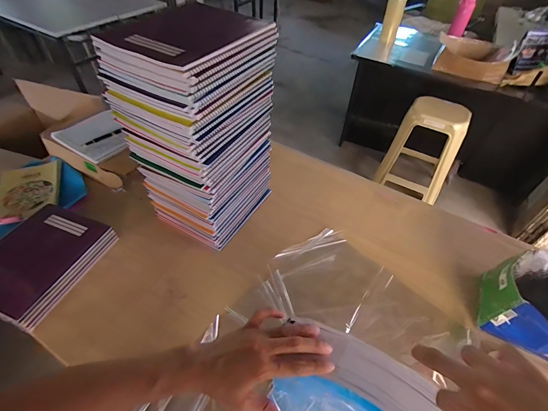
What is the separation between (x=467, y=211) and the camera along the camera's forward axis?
225.8 centimetres

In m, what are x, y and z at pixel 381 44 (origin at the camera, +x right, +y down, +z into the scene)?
(0.881, -1.310, 2.441)

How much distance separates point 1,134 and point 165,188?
1618 millimetres

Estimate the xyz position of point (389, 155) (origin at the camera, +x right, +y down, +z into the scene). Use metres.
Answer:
(0.880, -0.382, 2.271)

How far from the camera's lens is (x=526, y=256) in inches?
26.15

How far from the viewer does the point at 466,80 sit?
1978 millimetres

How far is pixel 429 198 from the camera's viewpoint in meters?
2.213

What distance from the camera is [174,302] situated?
0.709 meters

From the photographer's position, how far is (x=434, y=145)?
2396 millimetres

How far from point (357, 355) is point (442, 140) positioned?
2451mm

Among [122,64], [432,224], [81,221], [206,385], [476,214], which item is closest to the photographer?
[206,385]

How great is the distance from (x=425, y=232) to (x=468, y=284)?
0.568 feet

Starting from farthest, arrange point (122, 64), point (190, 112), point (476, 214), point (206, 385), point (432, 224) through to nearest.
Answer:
point (476, 214) > point (432, 224) > point (122, 64) > point (190, 112) > point (206, 385)

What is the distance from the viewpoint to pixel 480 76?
1914mm

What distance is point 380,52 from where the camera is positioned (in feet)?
8.070

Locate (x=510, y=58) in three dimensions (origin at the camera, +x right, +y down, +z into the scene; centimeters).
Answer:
(142.3, -88.5, 177.6)

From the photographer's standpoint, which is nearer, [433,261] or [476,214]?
[433,261]

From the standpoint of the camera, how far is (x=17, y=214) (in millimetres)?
873

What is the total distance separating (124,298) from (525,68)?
2.577 metres

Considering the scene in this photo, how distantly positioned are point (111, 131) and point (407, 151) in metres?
2.236

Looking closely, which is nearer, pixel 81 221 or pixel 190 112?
pixel 190 112

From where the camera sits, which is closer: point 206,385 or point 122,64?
point 206,385

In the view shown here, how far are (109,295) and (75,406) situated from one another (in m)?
0.453
